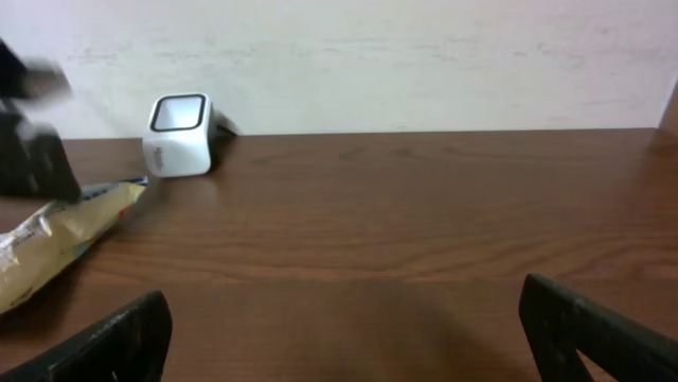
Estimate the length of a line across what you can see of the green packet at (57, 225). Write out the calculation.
Real span: about 5.6 cm
Edges: (42, 207), (80, 253)
Span in pixels = sqrt((80 - 42)^2 + (253 - 207)^2) = 60 px
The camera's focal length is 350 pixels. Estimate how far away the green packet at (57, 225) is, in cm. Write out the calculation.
Distance = focal length * real span / span in pixels = 350 * 5.6 / 60 = 32.7 cm
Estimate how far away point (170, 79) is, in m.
0.570
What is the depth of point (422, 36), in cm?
53.2
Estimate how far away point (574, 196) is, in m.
0.426
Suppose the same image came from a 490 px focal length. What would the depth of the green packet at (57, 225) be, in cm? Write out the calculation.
Distance = focal length * real span / span in pixels = 490 * 5.6 / 60 = 45.7 cm
